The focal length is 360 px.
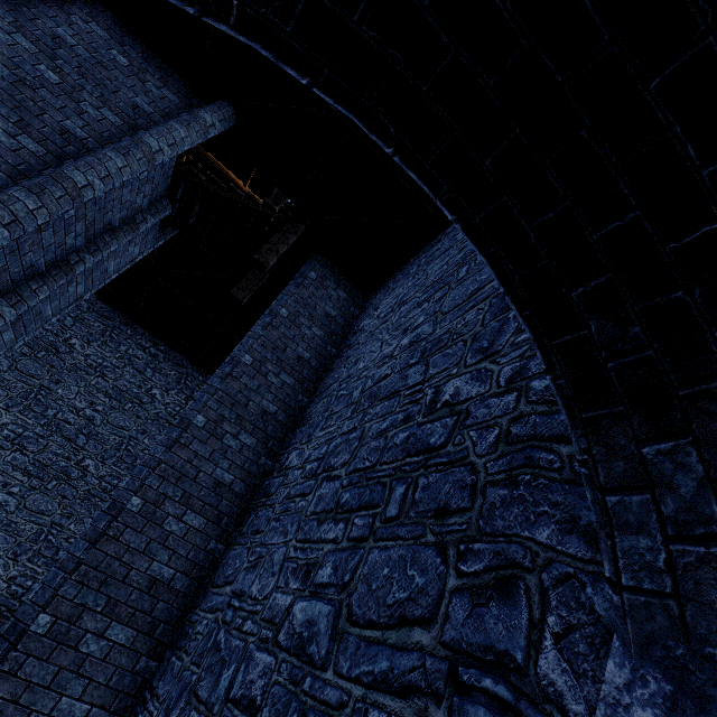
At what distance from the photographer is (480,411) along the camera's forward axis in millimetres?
2896

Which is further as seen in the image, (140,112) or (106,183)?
(140,112)

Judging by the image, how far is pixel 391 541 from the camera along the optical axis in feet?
8.96

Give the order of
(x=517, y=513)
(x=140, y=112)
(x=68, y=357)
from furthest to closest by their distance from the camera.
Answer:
(x=68, y=357), (x=140, y=112), (x=517, y=513)

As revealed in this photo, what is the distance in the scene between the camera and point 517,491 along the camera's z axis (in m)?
2.15

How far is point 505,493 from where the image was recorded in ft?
7.23

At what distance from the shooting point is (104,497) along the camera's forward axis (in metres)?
13.1

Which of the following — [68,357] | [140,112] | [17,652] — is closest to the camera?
[17,652]

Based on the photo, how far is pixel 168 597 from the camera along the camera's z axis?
16.5 ft

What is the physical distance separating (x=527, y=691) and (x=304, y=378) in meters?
6.54

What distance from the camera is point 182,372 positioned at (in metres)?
16.2

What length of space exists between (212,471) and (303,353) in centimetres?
303

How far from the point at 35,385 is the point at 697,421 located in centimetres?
1764

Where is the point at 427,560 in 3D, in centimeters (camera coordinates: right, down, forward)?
(45, 132, 234)

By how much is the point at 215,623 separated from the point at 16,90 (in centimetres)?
808

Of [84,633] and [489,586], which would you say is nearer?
[489,586]

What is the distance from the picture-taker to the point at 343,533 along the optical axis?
130 inches

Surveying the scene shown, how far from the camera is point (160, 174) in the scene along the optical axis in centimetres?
664

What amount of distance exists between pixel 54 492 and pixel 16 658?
419 inches

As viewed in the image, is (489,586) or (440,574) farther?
(440,574)

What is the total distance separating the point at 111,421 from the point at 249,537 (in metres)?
12.0

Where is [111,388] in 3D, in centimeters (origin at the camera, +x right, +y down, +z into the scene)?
(-996, 120, 1446)

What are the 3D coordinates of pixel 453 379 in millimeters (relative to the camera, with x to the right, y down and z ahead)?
(935, 205, 3539)
